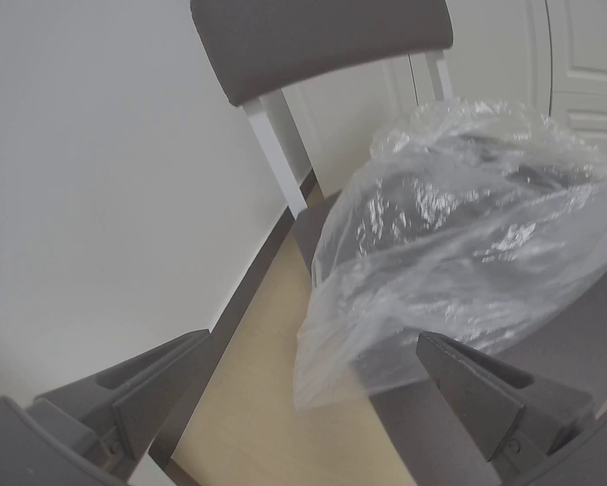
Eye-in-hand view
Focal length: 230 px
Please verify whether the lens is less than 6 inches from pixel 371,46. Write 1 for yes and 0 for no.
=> 0
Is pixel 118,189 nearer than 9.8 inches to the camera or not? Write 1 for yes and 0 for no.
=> 0
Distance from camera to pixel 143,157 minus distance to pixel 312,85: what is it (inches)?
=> -3.7 inches
